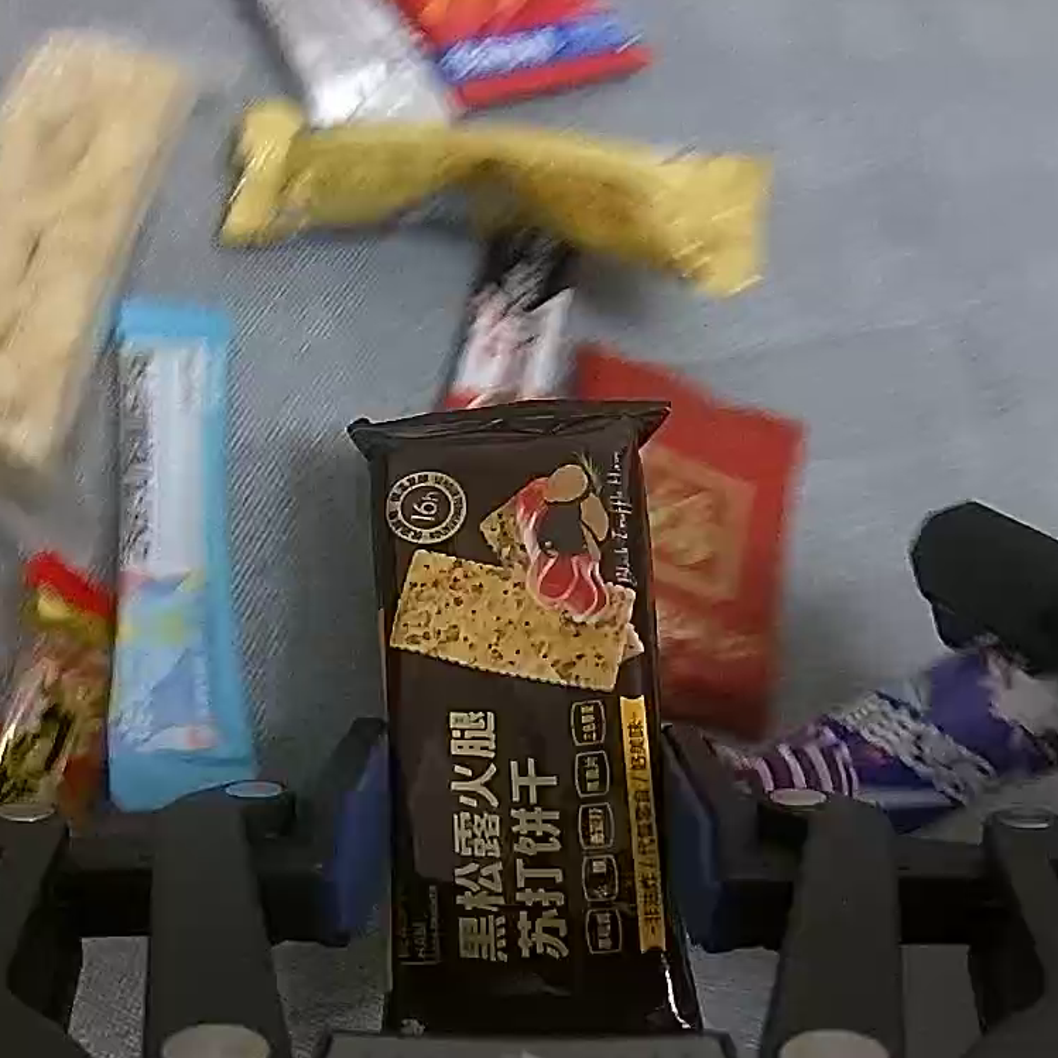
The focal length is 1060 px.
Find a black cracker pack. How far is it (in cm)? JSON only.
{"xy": [526, 736], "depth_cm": 13.9}
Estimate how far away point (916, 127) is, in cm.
31.6
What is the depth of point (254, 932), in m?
0.075
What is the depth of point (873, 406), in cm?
25.5
